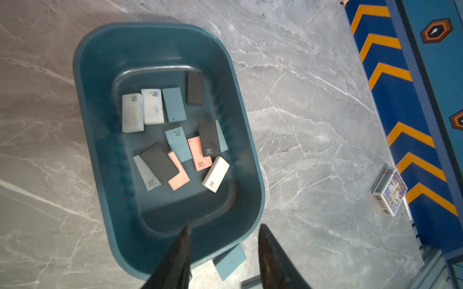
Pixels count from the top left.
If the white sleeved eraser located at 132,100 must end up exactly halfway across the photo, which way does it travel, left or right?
right
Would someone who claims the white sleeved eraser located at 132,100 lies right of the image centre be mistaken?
yes
